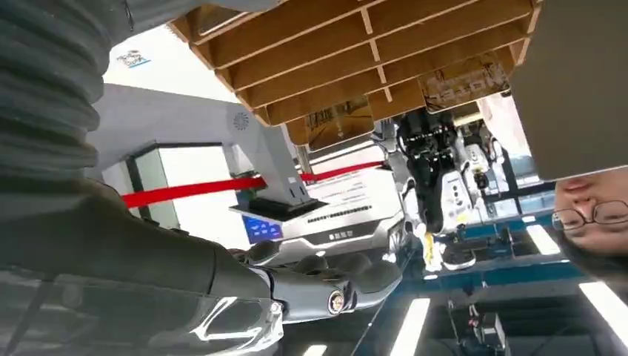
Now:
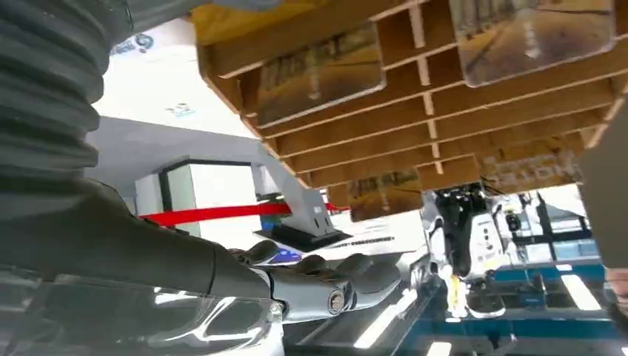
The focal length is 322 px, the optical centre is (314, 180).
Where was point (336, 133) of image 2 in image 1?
[286, 62]
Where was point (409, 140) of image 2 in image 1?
[355, 64]
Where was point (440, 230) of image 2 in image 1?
[412, 190]
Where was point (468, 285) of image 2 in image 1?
[441, 240]
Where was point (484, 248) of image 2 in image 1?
[454, 204]
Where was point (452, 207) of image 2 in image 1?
[423, 168]
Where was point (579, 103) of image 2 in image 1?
[503, 15]
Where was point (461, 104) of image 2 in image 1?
[398, 19]
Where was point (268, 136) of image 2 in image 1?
[220, 66]
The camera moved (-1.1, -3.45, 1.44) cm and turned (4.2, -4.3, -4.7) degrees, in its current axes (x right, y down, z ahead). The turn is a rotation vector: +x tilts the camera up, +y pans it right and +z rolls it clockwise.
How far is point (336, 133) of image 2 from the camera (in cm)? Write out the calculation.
Same point in image 1: (286, 62)
Lens distortion: small
Without the rotation = (286, 62) rotated by (-4.2, 4.3, 4.7) degrees = (319, 88)
Shift in y = 88 - 133 = -45 px
Pixels from centre = 88 - 180 = -92 px
Depth = (focal length · move down - pixels from centre · move ahead) / shift = (322 · (-3.45) - (-92) · 1.44) / (-45) = (-1110.9 - (-132.48)) / (-45) = -978.42 / (-45) = 21.7 cm
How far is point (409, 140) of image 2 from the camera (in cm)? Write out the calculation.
Same point in image 1: (355, 64)
Lens distortion: small
Without the rotation = (355, 64) rotated by (-4.2, 4.3, 4.7) degrees = (387, 93)
Shift in y = 93 - 140 = -47 px
Pixels from centre = 93 - 180 = -87 px
Depth = (focal length · move down - pixels from centre · move ahead) / shift = (322 · (-3.45) - (-87) · 1.44) / (-47) = (-1110.9 - (-125.28)) / (-47) = -985.62 / (-47) = 21.0 cm
